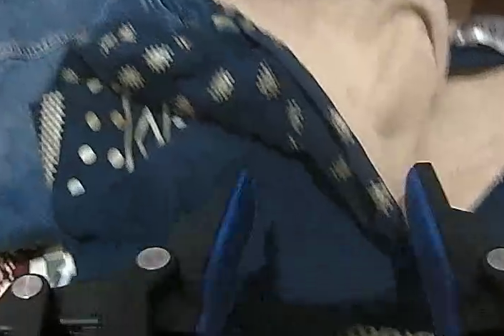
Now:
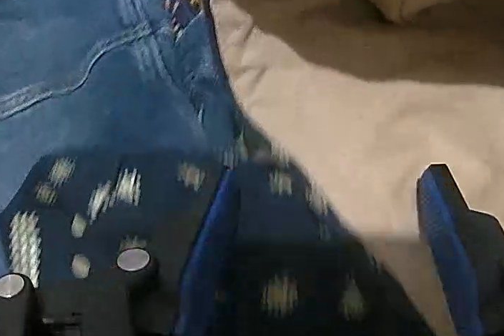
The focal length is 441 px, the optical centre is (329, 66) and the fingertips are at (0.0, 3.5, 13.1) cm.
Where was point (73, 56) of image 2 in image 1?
[91, 11]
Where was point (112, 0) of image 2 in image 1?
out of view
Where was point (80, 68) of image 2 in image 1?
[97, 17]
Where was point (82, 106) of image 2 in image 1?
[98, 39]
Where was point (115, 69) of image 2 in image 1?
[124, 9]
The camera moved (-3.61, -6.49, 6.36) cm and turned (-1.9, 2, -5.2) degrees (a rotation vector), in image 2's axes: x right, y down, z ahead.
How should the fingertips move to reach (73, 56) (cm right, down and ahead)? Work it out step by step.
In image 1: (91, 11)
Lens distortion: too large to triangulate
Estimated depth ≈ 23.1 cm
Right of the camera ≈ -15.3 cm
Down from the camera ≈ -0.6 cm
From the fingertips = (right, down, depth) − fingertips = (-15.3, -0.6, 23.1) − (0.0, 3.5, 13.1) = (-15.3, -4.1, 10.0) cm
Between the fingers? no
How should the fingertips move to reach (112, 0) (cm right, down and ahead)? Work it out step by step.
In image 1: out of view, so can't triangulate
Estimated depth ≈ 25.1 cm
Right of the camera ≈ -13.6 cm
Down from the camera ≈ -4.1 cm
From the fingertips = (right, down, depth) − fingertips = (-13.6, -4.1, 25.1) − (0.0, 3.5, 13.1) = (-13.6, -7.6, 12.0) cm
Between the fingers? no
